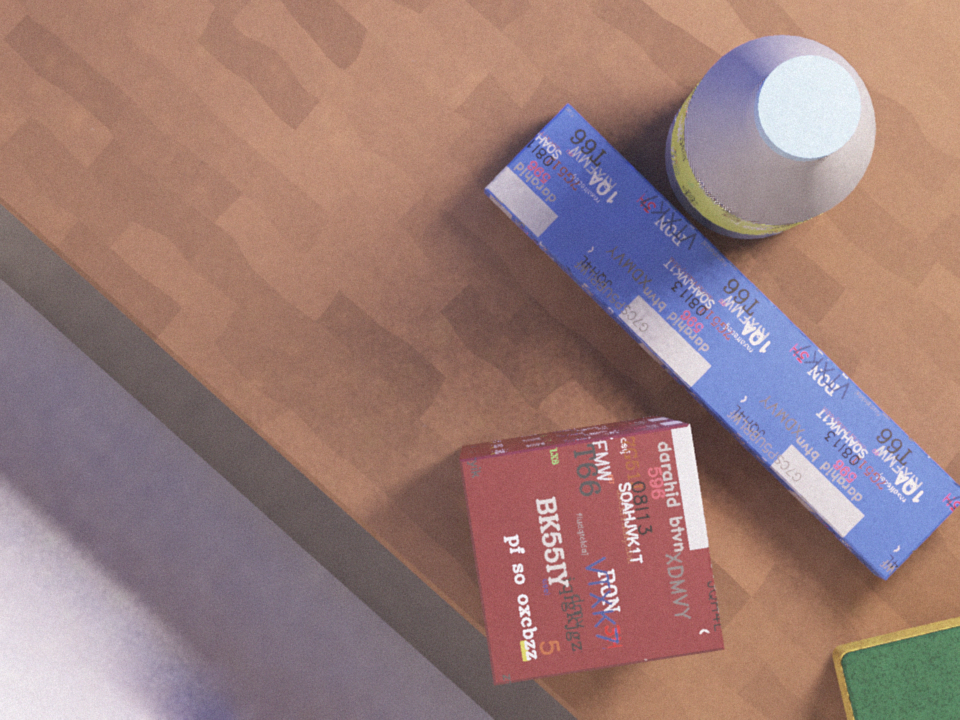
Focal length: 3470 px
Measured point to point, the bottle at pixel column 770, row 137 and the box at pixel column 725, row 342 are 0.7 feet apart.
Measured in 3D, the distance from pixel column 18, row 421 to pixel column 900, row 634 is 1.7 feet.
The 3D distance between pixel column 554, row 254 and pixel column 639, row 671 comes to 0.5 feet.
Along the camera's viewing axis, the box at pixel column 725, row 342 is 4.0 feet out.
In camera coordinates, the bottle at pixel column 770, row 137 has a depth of 3.3 feet.
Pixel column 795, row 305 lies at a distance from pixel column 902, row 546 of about 0.3 feet.
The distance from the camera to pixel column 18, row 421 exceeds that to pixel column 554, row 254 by 1.2 feet.
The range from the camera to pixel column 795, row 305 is 4.1 feet.
